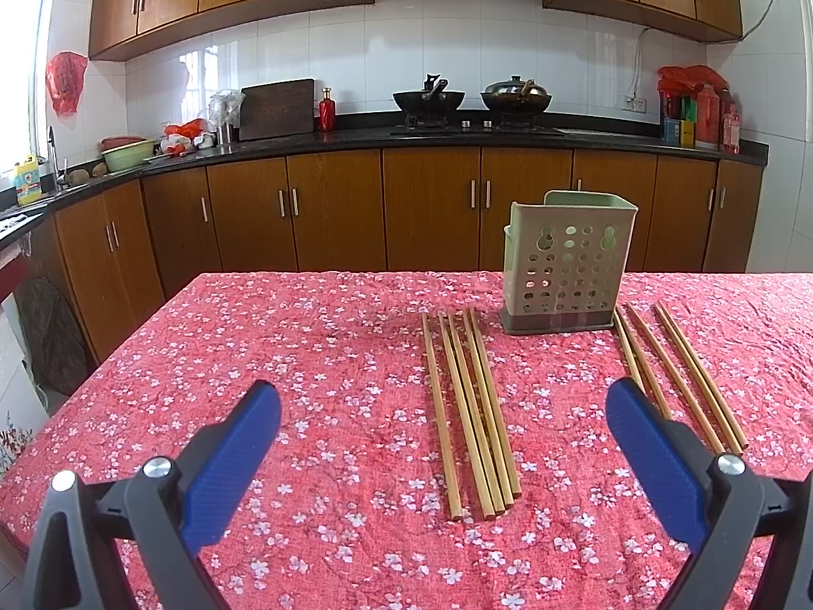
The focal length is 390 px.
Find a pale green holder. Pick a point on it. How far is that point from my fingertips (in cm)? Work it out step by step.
Where the fingertips would meet: at (444, 377), depth ≈ 13.1 cm
Pale green holder: at (566, 270), depth ≈ 39.7 cm
Ahead = object depth - fingertip depth = 39.7 - 13.1 = 26.6 cm
Right of the fingertips ≈ 12.6 cm
Down from the fingertips ≈ -3.9 cm
Distance = √(ahead² + right² + down²) = √(26.6² + 12.6² + (-3.9)²) = 29.7 cm
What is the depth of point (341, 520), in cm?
20.9
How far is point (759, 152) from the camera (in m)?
1.534
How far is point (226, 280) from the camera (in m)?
0.542
